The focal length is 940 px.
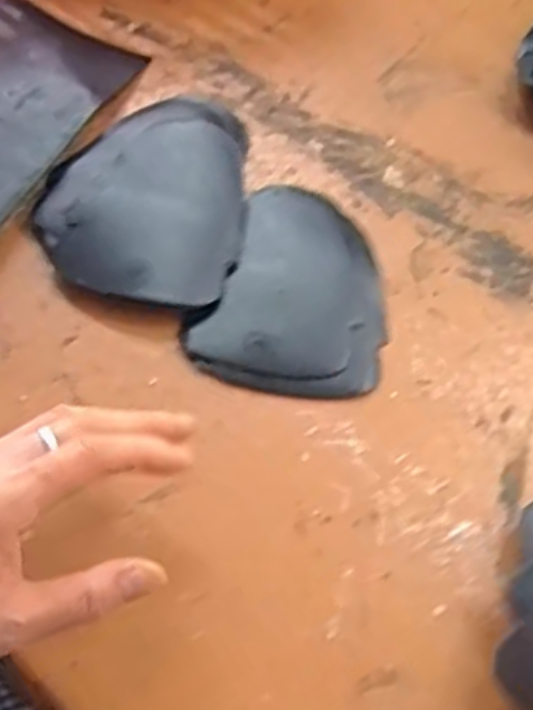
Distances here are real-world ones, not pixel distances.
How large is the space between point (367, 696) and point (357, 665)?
14 millimetres

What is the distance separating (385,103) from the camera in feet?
2.040

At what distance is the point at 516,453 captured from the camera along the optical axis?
19.17 inches

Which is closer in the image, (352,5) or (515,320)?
(515,320)

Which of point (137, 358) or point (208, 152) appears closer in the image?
point (137, 358)

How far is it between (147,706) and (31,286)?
23.9cm

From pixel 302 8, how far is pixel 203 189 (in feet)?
0.665

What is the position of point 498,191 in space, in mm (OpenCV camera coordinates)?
(146, -103, 584)

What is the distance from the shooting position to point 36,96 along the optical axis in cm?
58.1

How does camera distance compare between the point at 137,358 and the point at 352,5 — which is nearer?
the point at 137,358

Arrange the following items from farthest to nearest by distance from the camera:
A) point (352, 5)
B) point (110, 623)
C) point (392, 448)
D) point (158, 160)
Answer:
1. point (352, 5)
2. point (158, 160)
3. point (392, 448)
4. point (110, 623)

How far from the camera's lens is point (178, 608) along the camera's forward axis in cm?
43.8

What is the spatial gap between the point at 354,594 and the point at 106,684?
11.8cm

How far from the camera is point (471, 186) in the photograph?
585 mm

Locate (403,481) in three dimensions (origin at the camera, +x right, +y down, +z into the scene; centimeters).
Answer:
(6.9, 6.3, 47.6)

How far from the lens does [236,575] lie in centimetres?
44.7

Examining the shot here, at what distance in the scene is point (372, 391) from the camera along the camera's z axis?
501 mm

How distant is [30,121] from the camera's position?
570 mm

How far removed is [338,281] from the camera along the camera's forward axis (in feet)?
1.760

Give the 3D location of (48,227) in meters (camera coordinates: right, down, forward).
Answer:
(-0.126, -0.074, 0.543)

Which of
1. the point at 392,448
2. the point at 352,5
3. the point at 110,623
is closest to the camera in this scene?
the point at 110,623

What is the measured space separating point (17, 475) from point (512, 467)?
25.0 cm

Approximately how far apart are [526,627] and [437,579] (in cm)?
5.0
